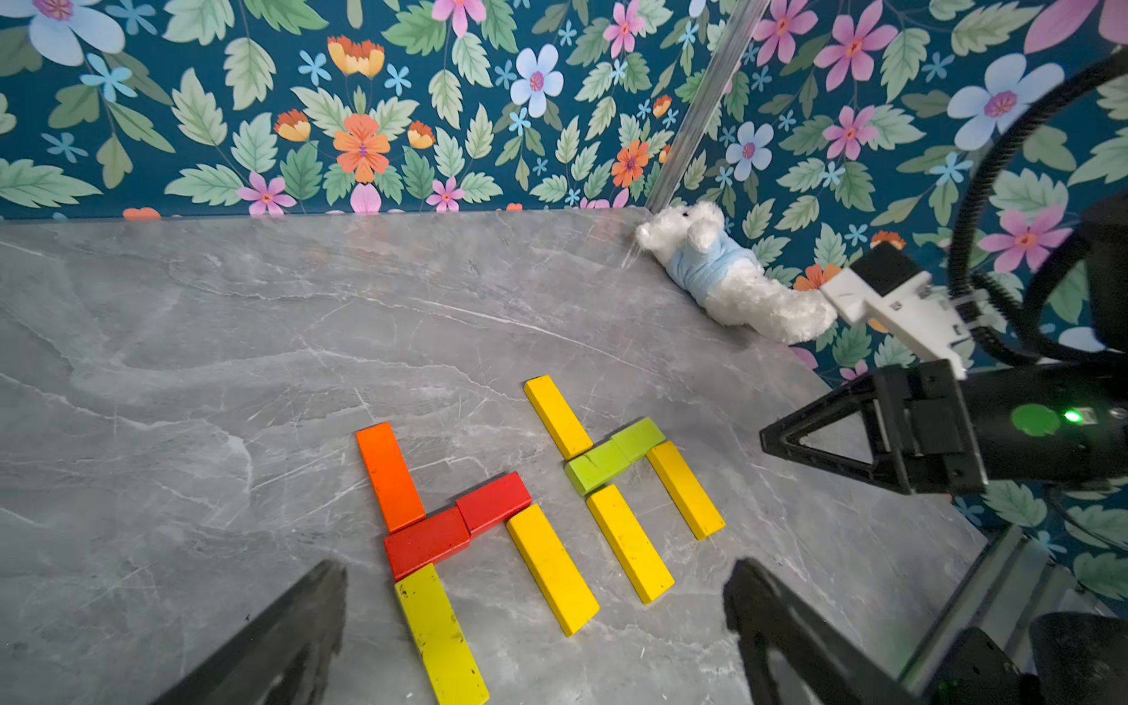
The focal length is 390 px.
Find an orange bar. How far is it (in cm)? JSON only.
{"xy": [401, 505], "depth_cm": 31.3}
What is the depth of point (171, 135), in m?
0.43
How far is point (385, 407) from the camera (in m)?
0.38
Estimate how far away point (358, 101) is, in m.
0.50
